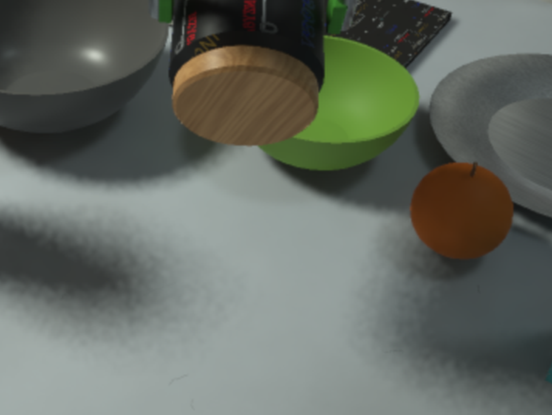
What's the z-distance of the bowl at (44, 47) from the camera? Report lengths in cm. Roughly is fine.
In this image, the depth of the bowl at (44, 47) is roughly 71 centimetres.
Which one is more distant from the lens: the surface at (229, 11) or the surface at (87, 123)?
Looking at the surface at (229, 11) and the surface at (87, 123), the one further back is the surface at (87, 123).
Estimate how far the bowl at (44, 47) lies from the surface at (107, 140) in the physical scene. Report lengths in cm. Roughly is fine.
Measured point to point, the surface at (107, 140) and the bowl at (44, 47) are 12 centimetres apart.
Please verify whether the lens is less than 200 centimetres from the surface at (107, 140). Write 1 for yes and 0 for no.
1
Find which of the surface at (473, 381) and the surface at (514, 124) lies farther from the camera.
Between the surface at (473, 381) and the surface at (514, 124), the one lying at greater depth is the surface at (514, 124).
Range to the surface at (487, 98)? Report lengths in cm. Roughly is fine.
Measured from the camera, the surface at (487, 98) is 72 centimetres away.
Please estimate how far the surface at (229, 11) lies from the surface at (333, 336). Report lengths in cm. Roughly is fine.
The Euclidean distance from the surface at (229, 11) to the surface at (333, 336) measures 21 centimetres.
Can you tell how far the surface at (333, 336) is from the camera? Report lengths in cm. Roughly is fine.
The surface at (333, 336) sits 53 centimetres from the camera.
